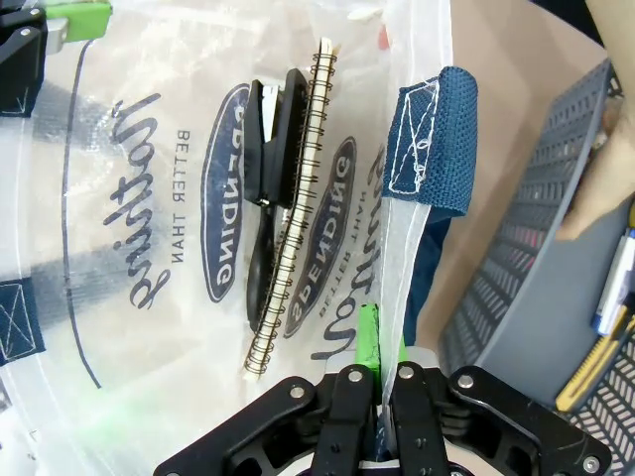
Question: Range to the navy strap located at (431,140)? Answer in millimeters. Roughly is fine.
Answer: 109 millimetres

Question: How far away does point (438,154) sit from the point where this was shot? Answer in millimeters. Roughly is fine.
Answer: 107 millimetres

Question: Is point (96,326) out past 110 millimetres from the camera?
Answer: yep

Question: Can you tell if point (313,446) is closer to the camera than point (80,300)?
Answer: yep

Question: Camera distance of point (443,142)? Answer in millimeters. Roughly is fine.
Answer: 105 millimetres

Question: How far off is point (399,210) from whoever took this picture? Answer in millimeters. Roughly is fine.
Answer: 125 millimetres

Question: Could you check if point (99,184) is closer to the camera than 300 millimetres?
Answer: yep

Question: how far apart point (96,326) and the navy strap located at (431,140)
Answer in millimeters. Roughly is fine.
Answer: 238 millimetres

